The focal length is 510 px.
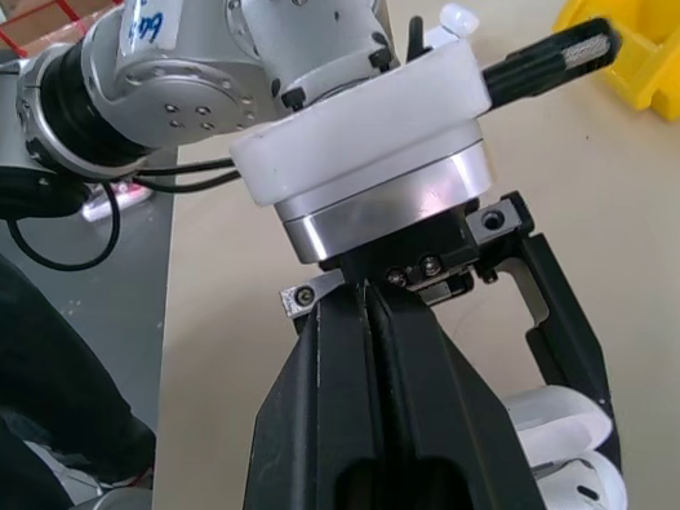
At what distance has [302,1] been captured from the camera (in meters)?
0.150

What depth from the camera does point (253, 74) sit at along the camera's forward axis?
0.174 metres

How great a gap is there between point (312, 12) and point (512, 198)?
0.079 m

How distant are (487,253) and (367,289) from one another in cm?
5.1

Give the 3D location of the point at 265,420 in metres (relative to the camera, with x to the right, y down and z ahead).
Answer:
(-0.010, 0.022, 0.066)

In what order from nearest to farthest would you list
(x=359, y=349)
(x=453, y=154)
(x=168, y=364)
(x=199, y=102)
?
(x=359, y=349) < (x=453, y=154) < (x=199, y=102) < (x=168, y=364)

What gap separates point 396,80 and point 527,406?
74 mm

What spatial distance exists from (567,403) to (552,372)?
1.6 cm

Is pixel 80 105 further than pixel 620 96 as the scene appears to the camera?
No

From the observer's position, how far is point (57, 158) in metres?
0.237

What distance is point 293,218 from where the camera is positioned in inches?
4.10

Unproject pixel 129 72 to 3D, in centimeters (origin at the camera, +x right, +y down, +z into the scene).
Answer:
(-7.7, -6.6, 18.4)

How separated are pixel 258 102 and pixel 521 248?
0.113 meters

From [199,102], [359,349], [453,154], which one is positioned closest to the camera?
[359,349]

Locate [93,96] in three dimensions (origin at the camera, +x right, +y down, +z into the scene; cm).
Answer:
(-10.2, -6.6, 20.8)

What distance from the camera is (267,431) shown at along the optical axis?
0.064 m

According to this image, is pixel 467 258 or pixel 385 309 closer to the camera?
pixel 385 309

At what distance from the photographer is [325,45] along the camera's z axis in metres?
0.145

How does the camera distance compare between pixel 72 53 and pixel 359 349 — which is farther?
pixel 72 53

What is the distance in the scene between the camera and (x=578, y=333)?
4.77 inches

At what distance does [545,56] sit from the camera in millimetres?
110

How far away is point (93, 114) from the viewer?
0.718 ft

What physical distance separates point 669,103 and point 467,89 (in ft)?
0.813
